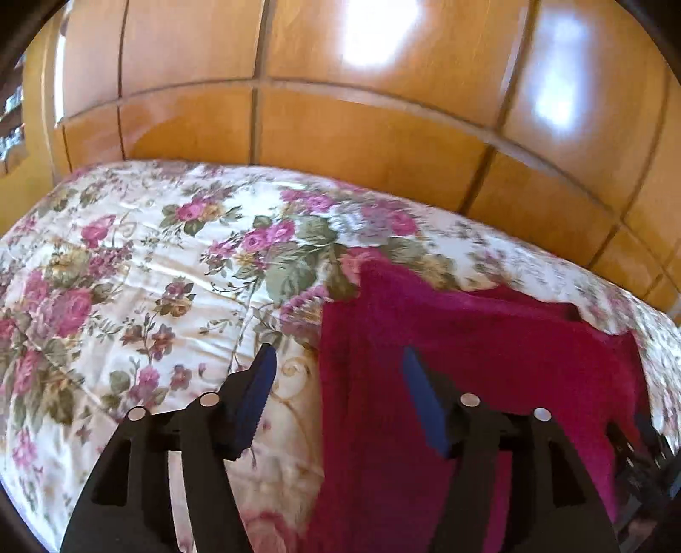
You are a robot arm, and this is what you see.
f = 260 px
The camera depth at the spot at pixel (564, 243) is 15.8 inches.
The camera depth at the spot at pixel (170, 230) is 9.4 inches.
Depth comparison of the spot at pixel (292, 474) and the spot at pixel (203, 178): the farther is the spot at pixel (203, 178).
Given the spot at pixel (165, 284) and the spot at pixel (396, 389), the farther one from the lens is the spot at pixel (165, 284).
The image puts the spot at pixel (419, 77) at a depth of 11.1 inches.
